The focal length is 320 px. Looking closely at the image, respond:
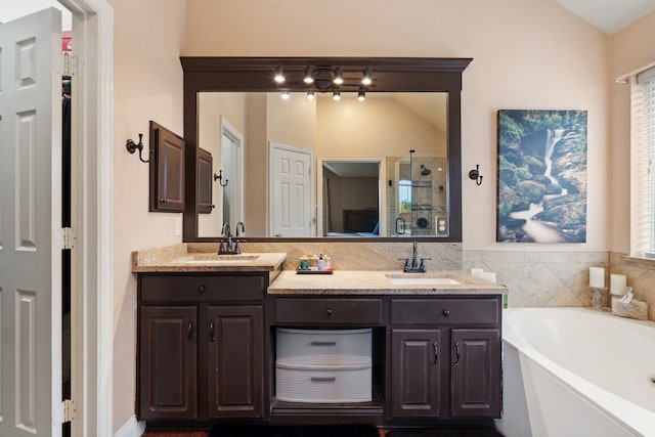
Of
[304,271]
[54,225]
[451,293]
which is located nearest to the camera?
[54,225]

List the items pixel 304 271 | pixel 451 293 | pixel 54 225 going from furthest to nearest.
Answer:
pixel 304 271 > pixel 451 293 > pixel 54 225

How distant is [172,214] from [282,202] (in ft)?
2.58

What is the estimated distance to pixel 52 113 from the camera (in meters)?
1.45

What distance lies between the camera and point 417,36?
2467 mm

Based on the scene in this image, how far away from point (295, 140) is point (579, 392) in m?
2.17

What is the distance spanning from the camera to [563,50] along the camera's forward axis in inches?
97.5

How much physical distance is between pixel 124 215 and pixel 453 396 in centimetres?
211

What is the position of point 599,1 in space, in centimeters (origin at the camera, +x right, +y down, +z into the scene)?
(194, -155, 227)

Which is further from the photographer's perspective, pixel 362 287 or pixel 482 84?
pixel 482 84

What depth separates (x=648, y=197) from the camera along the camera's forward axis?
2244mm

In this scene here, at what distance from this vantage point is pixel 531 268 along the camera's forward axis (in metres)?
2.46

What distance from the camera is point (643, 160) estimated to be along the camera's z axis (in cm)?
228

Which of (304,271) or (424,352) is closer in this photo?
(424,352)

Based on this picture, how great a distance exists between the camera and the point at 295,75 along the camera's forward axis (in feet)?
7.98

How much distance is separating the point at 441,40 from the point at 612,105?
1.41 m

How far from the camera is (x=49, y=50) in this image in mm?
1464

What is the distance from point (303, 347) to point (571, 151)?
8.08 ft

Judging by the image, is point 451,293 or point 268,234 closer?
point 451,293

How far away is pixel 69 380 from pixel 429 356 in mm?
1910

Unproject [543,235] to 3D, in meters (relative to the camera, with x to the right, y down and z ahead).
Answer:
(1.67, 0.13, 2.45)

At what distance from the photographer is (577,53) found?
8.12ft

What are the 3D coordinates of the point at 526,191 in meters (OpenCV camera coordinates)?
(1.53, -0.20, 2.45)
